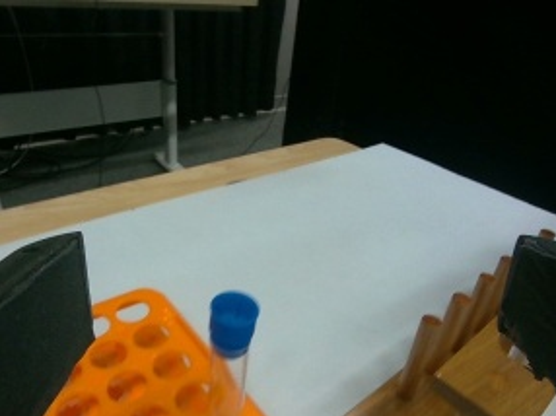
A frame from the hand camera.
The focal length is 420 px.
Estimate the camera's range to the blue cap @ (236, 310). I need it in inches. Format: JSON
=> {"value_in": 5.5}
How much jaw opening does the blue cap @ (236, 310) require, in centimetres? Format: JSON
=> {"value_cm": 1.4}
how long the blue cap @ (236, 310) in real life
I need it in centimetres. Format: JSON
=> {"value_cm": 2.1}
